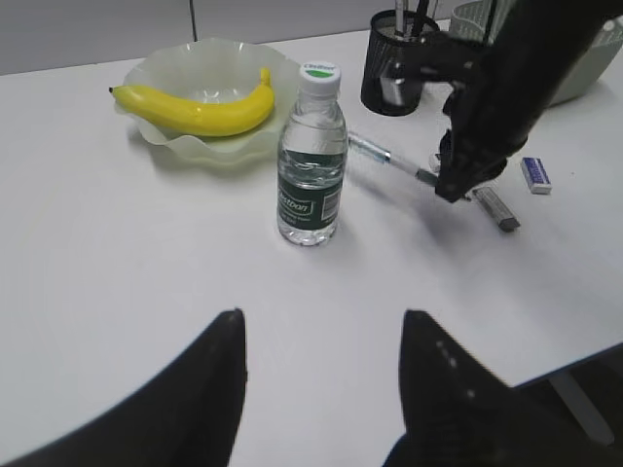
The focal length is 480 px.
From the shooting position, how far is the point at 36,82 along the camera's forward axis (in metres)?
0.611

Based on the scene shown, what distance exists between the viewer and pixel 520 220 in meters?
0.496

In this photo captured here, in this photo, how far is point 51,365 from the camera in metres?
0.361

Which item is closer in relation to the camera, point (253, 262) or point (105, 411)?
point (105, 411)

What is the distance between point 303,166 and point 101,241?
0.206 m

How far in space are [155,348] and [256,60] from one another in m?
0.377

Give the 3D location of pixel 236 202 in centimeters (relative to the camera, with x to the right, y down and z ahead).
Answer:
(-7.7, -1.3, 48.7)

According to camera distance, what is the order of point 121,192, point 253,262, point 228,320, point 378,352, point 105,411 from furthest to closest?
point 121,192 > point 253,262 > point 378,352 > point 105,411 > point 228,320

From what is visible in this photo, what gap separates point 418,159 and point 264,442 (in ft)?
1.146

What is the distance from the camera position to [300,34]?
2.399 ft

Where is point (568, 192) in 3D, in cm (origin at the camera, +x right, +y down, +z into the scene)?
(28.2, -2.6, 53.0)

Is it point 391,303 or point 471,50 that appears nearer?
point 471,50

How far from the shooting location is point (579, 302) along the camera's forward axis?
0.431 meters

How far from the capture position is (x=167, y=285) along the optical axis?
414mm

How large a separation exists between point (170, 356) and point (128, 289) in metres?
0.076

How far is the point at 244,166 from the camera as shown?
1.725 feet

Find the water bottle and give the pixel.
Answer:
[311, 165]

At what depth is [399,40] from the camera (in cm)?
53.9
